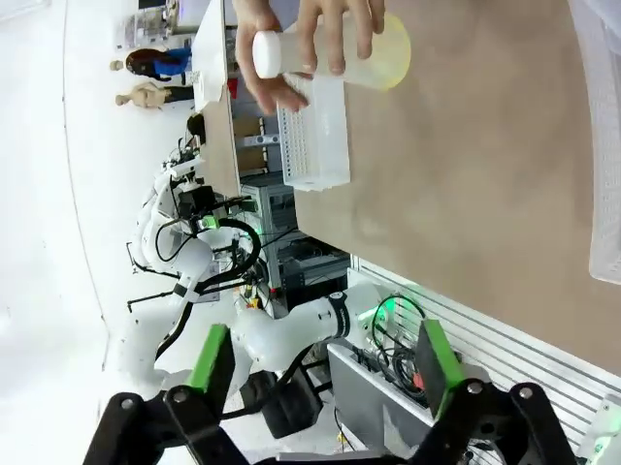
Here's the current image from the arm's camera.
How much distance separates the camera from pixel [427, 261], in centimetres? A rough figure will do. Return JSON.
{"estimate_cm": 57}
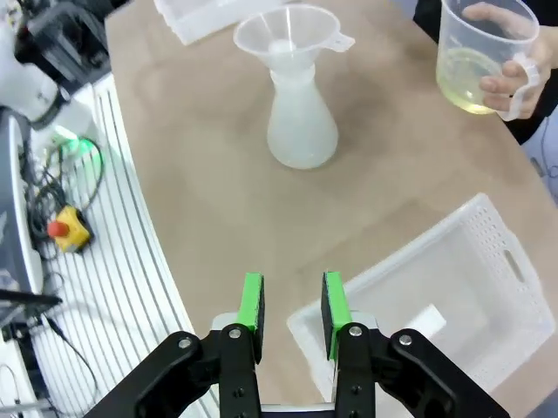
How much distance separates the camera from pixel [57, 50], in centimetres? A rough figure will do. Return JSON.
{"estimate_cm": 126}
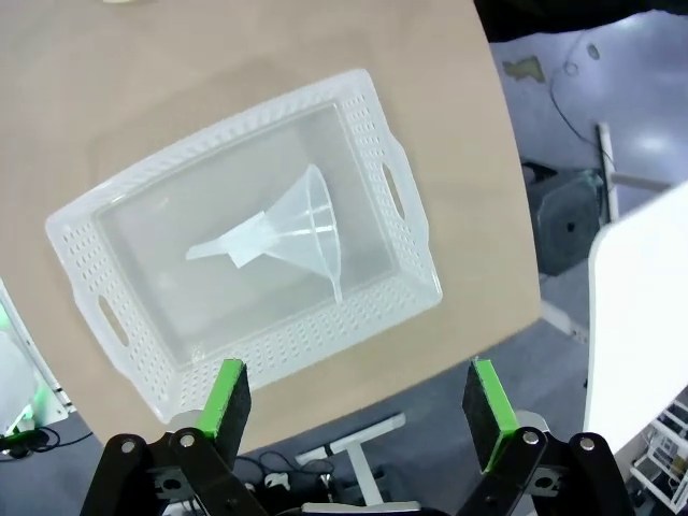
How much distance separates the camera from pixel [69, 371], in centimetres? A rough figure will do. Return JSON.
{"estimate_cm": 35}
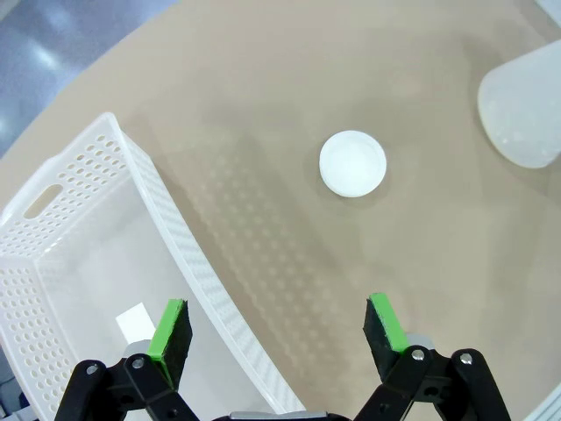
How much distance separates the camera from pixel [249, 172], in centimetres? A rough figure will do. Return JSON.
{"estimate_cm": 26}
